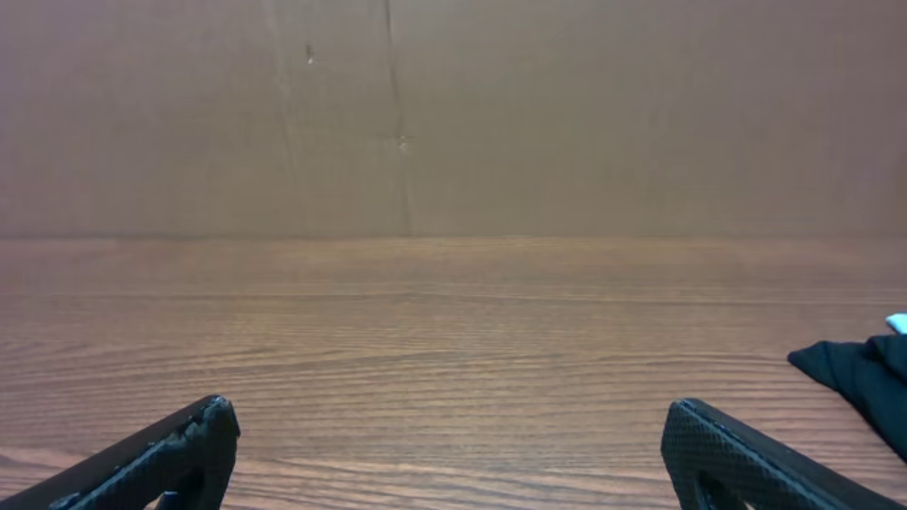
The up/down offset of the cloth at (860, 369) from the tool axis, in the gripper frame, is 14.7 centimetres down.
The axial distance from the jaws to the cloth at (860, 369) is 20.2 centimetres.
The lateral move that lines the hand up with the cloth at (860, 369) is 30.3 centimetres to the right.
